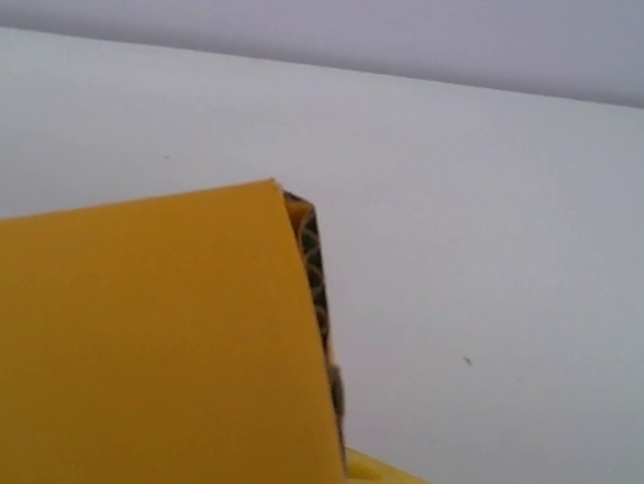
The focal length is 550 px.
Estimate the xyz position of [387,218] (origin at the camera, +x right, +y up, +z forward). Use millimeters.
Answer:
(41, 14, 343)

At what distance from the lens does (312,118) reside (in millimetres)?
384

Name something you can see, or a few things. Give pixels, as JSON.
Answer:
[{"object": "card panel", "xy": [91, 416]}]

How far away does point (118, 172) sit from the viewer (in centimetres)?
31.5

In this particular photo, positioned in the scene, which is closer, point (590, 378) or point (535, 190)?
point (590, 378)

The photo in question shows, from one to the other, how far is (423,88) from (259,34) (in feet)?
0.435

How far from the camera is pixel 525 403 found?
287 mm

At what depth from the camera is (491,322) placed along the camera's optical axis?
12.34 inches

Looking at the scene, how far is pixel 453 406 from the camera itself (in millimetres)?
276

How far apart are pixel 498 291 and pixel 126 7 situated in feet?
1.011

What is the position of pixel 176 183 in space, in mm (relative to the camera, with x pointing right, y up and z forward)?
(-86, 34, 320)

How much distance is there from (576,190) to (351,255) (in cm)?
19.3

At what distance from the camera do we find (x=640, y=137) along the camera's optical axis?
0.467 metres

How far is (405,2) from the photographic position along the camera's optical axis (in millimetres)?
402

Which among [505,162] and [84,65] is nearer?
[84,65]

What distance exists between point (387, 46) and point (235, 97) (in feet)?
0.430

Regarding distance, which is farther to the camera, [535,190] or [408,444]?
[535,190]

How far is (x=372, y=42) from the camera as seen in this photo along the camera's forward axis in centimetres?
42.4
